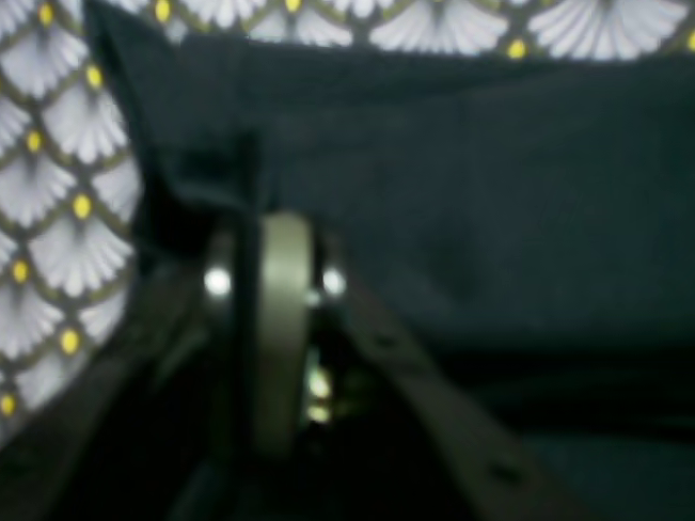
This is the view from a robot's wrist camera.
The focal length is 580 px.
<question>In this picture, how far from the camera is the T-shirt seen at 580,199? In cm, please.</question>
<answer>Its depth is about 14.6 centimeters.</answer>
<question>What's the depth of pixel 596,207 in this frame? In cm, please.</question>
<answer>The camera is 14.5 centimeters from pixel 596,207.</answer>
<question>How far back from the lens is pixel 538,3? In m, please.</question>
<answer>The depth is 0.159 meters.</answer>
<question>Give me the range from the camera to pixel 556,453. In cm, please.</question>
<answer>Estimated at 14.4 centimeters.</answer>
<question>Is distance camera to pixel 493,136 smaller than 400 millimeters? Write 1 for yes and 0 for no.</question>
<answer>1</answer>
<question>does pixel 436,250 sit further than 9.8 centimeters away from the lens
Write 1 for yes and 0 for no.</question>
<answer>1</answer>
